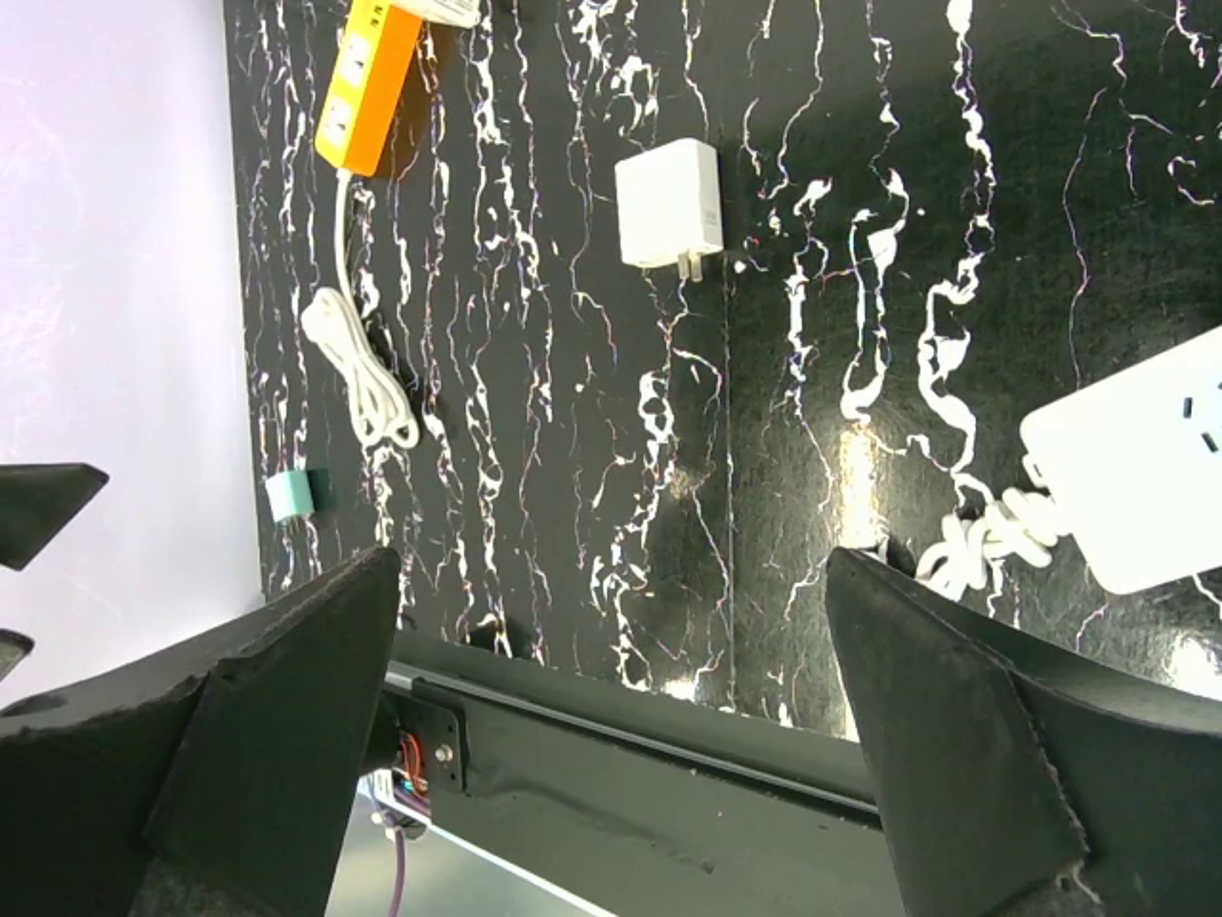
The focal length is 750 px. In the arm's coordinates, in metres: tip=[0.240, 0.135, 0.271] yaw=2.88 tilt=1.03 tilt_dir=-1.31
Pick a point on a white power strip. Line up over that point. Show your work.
White power strip: pixel (1127, 453)
Spot straight below the gripper: (973, 489)
Gap right in the picture ≈ 0.063 m
Gap up in the picture ≈ 0.018 m
Picture right, in the arm's axes = (cos(yaw), sin(yaw)) = (cos(2.88), sin(2.88)) = (-0.966, 0.259)
Picture up, in the arm's axes = (-sin(yaw), cos(yaw)) = (-0.259, -0.966)
Move = gap right * picture right + gap up * picture up = 0.063 * (-0.966, 0.259) + 0.018 * (-0.259, -0.966) = (-0.066, -0.001) m
New position = tip + move = (0.240, 0.135) + (-0.066, -0.001) = (0.174, 0.134) m
Length of the move = sqrt((-0.066)^2 + (-0.001)^2) = 0.066 m
Lined up before moving (within 0.02 m)? 0.066 >= 0.02, so no
